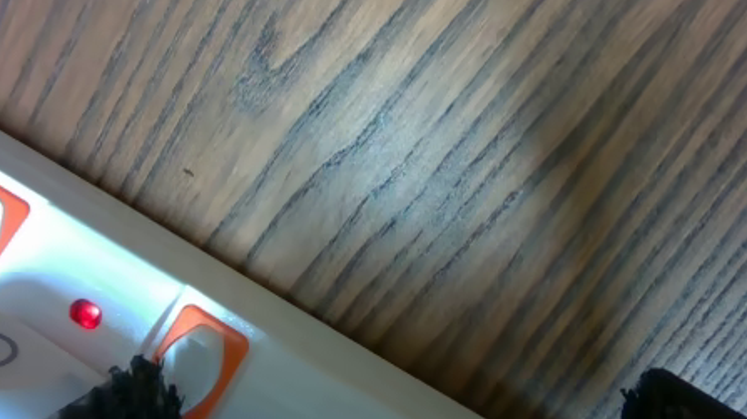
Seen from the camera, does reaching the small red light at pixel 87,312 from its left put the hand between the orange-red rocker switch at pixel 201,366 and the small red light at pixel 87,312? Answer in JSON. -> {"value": "no"}
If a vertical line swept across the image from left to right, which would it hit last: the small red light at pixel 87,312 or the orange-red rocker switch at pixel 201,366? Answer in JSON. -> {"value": "the orange-red rocker switch"}
